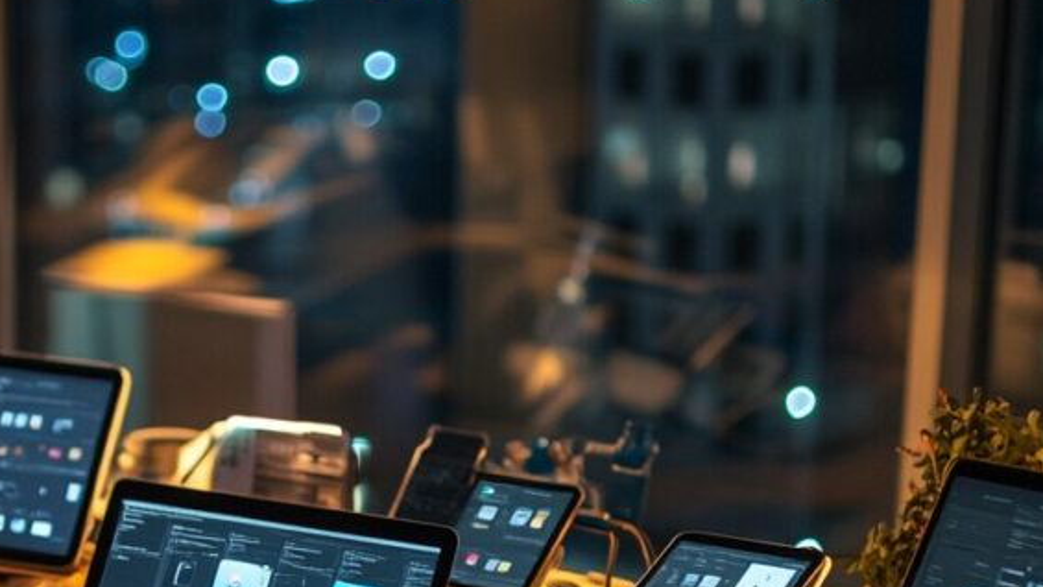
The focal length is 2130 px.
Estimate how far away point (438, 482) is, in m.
2.820
